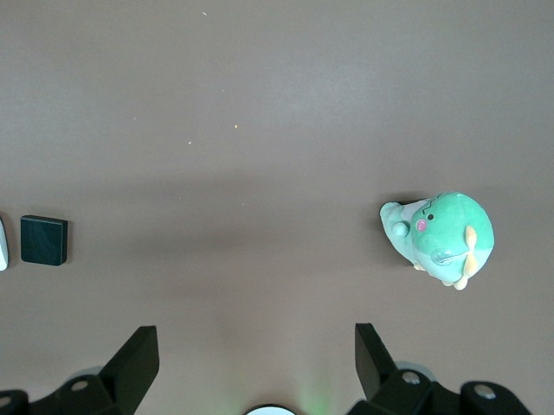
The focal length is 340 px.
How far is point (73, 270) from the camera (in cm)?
62.2
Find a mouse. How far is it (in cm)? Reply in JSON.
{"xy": [3, 243], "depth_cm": 59.7}
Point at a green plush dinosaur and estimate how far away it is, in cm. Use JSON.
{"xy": [441, 236], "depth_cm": 43.5}
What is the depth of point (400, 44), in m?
0.53
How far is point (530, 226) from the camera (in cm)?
60.8
